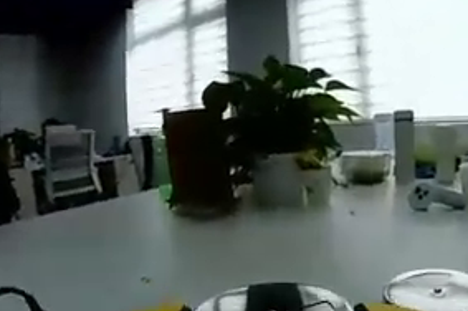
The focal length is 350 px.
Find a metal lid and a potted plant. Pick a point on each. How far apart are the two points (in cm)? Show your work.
Metal lid: at (450, 296), depth ~ 13.9 cm
Potted plant: at (276, 114), depth ~ 83.6 cm
Difference in the image plane ~ 17.5 cm
Depth difference = 83.6 - 13.9 = 69.7 cm
Distance = sqrt(difference in the image plane**2 + depth difference**2) = sqrt(17.5**2 + 69.7**2) = 71.9 cm
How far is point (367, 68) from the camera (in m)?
2.393
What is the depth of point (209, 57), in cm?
327.4
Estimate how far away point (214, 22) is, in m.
3.194
